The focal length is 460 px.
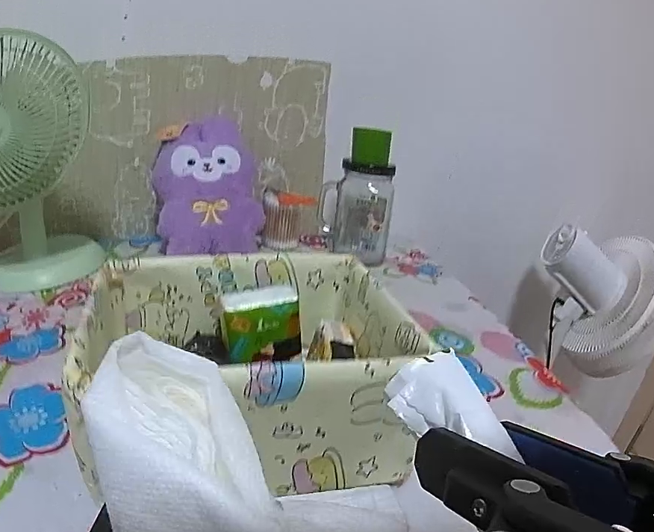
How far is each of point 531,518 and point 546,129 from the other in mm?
907

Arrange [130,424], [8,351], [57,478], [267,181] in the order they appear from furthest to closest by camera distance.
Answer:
[267,181] > [8,351] > [57,478] > [130,424]

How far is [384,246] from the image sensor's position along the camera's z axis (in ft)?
2.113

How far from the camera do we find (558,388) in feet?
1.379

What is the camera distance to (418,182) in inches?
30.92

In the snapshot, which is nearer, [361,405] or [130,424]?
[130,424]

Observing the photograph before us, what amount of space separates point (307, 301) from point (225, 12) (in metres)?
0.496

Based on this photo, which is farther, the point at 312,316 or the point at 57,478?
the point at 312,316

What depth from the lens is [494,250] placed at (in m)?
0.877

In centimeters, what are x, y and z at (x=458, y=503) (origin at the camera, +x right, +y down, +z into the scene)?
(3.4, 5.5, 9.9)

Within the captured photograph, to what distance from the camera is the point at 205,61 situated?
2.055 feet

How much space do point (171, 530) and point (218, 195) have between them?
21.40 inches

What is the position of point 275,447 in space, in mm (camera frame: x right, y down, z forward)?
(-25, 93, 223)

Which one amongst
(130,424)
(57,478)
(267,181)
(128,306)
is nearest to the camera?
(130,424)

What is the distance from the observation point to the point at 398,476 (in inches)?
10.29

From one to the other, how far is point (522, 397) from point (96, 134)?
0.648 m

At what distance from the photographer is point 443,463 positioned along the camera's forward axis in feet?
0.374

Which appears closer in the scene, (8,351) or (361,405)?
(361,405)

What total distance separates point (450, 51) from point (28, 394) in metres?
0.780

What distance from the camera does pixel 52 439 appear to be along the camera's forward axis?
26.3cm

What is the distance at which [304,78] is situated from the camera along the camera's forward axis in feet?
2.218

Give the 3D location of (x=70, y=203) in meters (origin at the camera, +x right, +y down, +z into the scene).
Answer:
(-0.386, -0.116, 0.633)

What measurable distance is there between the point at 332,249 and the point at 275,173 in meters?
0.160
